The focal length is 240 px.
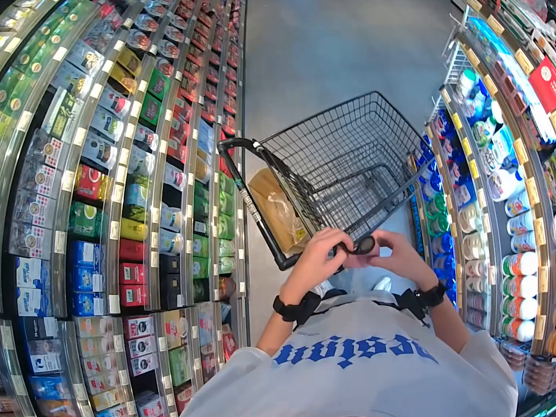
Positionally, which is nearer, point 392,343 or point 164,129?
point 392,343

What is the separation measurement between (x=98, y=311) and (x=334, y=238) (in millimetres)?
765

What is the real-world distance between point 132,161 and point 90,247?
40.9cm

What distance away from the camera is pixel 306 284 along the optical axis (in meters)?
0.42

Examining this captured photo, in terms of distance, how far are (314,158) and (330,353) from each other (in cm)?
83.0

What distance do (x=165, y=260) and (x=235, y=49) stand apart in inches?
81.96

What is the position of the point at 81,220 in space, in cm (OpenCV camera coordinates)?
(-62.0, 3.9, 58.1)

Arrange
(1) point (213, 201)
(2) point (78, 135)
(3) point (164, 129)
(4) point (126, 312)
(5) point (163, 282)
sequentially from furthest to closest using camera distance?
(1) point (213, 201), (3) point (164, 129), (5) point (163, 282), (4) point (126, 312), (2) point (78, 135)

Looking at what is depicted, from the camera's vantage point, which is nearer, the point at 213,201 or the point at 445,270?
the point at 445,270

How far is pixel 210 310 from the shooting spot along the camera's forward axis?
1231mm

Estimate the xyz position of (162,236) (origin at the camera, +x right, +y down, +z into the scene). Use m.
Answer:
(-0.500, 0.124, 0.971)

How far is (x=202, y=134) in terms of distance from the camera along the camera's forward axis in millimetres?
1432

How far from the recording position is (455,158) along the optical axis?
84.1 cm

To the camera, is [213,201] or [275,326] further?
[213,201]

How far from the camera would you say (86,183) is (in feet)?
2.03

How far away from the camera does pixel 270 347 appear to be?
16.01 inches

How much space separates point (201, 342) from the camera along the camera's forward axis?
1.09 metres

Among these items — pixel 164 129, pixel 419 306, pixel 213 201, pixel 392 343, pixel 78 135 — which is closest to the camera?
pixel 392 343

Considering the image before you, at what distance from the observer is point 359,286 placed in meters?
1.42

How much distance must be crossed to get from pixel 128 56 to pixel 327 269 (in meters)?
1.17

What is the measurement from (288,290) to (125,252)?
2.170ft

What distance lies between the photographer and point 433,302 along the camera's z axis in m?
0.37

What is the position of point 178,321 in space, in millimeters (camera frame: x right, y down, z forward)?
(-458, 527, 970)
